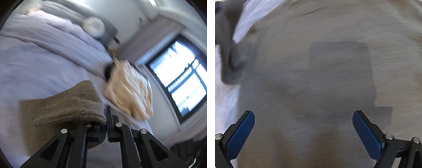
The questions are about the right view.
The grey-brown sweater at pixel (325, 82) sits 189 mm from the camera.
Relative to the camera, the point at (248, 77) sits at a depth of 261 mm.
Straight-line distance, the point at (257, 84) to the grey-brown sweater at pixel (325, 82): 155 mm.
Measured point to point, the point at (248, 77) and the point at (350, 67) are 243 mm apart.
